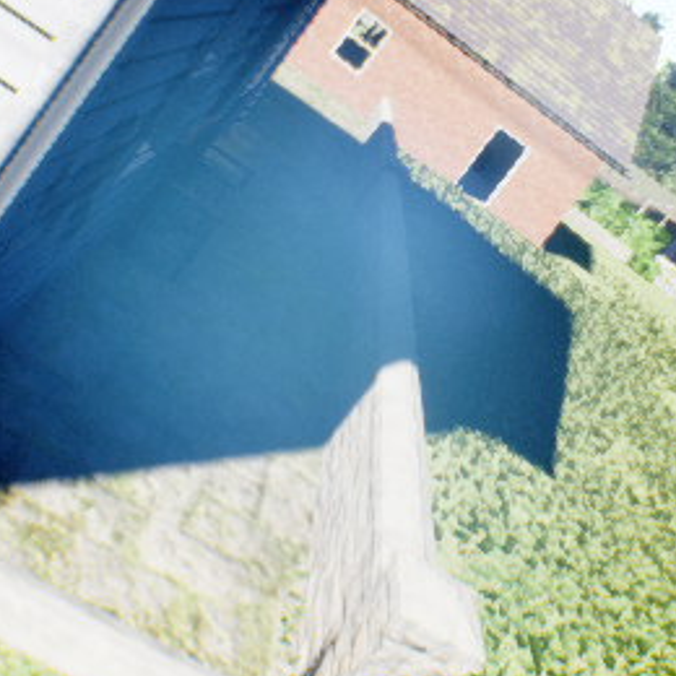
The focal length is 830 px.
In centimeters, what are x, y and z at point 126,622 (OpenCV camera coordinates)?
(-89, 121, 430)

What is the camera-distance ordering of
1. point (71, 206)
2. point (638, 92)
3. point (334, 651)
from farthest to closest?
1. point (638, 92)
2. point (71, 206)
3. point (334, 651)

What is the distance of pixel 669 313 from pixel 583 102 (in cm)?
1256

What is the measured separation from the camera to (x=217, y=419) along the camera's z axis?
609 cm

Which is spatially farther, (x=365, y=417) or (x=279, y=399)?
(x=279, y=399)

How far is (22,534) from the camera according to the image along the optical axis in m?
4.37

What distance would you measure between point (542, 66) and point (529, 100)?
161 centimetres

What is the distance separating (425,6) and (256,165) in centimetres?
1186

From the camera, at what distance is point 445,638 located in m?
3.80

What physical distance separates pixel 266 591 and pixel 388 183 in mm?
8114

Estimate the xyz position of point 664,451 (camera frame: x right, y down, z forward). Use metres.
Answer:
(5.11, 1.73, 12.86)

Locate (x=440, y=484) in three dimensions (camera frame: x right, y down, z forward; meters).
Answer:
(0.93, 1.19, 7.42)

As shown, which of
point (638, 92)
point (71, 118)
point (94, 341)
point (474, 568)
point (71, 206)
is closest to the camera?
point (71, 118)

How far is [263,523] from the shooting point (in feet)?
18.0

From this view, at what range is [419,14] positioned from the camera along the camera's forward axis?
2093 cm

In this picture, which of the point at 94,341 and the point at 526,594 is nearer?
the point at 94,341

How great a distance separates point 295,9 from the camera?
805 cm

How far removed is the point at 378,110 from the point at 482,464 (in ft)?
47.8

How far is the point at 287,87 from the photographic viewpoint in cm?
1875

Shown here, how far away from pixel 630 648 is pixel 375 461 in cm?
345

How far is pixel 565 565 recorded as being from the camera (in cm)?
758

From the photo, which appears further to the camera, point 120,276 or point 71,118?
point 120,276

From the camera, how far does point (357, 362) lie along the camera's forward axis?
23.8ft
